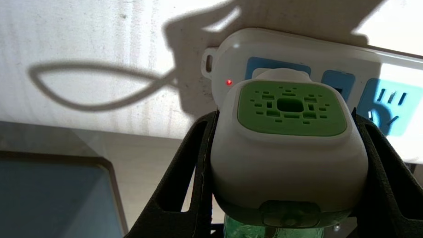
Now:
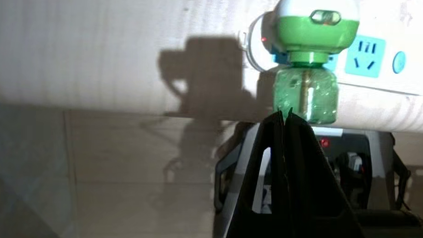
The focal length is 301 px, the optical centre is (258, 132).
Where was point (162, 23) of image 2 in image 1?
[93, 36]
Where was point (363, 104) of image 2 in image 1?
hidden
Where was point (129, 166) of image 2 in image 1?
hidden
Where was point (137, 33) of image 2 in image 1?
[61, 48]
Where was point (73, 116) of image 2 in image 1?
hidden
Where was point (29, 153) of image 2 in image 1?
hidden
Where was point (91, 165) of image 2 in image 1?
hidden
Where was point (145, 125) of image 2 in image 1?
hidden
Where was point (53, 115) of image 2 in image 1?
hidden
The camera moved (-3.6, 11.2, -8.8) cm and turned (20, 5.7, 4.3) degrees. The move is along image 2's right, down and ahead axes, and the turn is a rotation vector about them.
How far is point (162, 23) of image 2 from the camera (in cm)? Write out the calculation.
In image 1: (93, 36)
Lens distortion: small
Without the rotation = (93, 36) rotated by (-20, -5.7, -4.3) degrees = (57, 156)
Shift in y = 156 - 23 = 133 px
Pixels from centre = 156 - 132 = 24 px
Depth = (focal length × move down - pixels from centre × move ahead) / shift = (301 × 11.2 - 24 × (-8.8)) / 133 = (3371.2 - (-211.2)) / 133 = 3582.4 / 133 = 26.9 cm
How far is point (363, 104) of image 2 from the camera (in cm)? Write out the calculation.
In image 1: hidden, so can't triangulate
Depth by eye ≈ 30.9 cm
